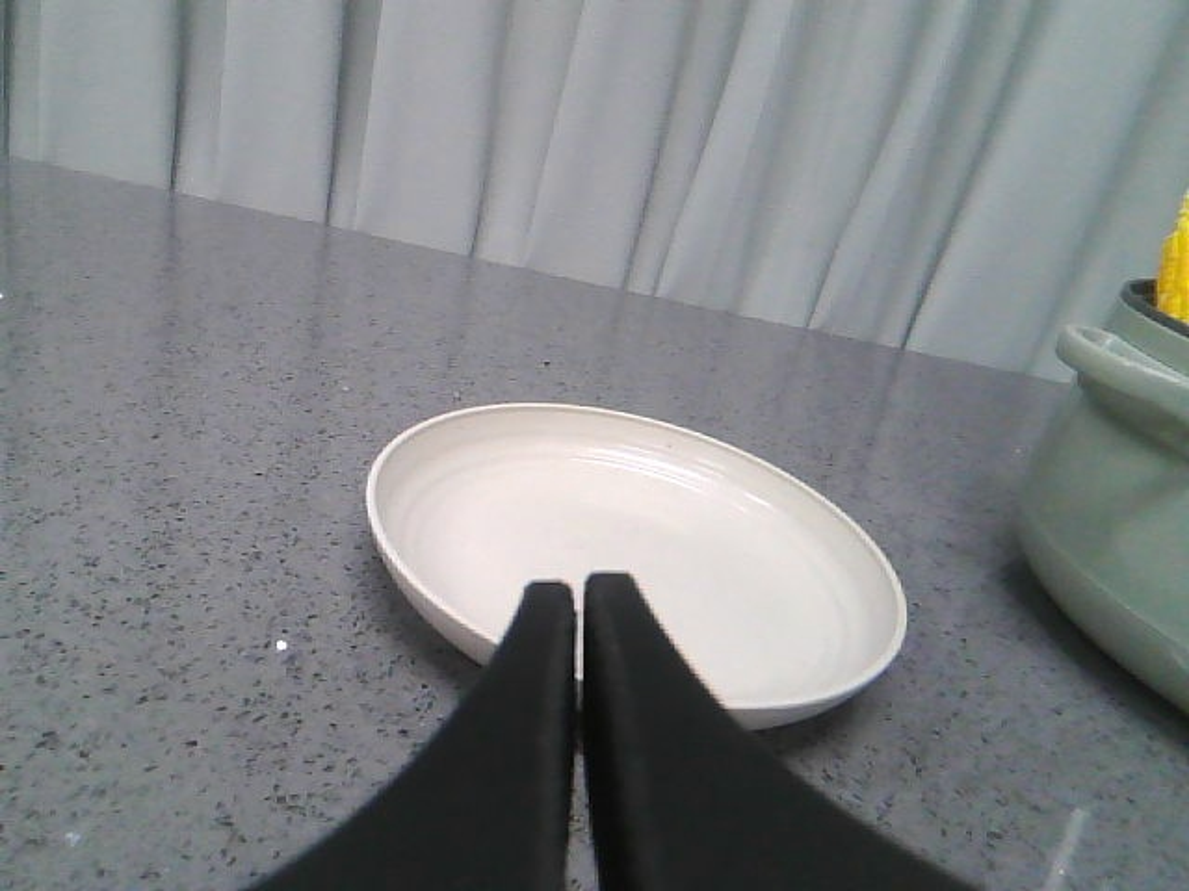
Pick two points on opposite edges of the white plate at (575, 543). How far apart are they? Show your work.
Actual size ≈ 18.9 cm
Edges: (365, 492), (905, 623)
Apparent size = √((905 − 365)² + (623 − 492)²) = 556 px
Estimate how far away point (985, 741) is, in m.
0.31
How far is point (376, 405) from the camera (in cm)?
45.5
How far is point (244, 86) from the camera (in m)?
0.71
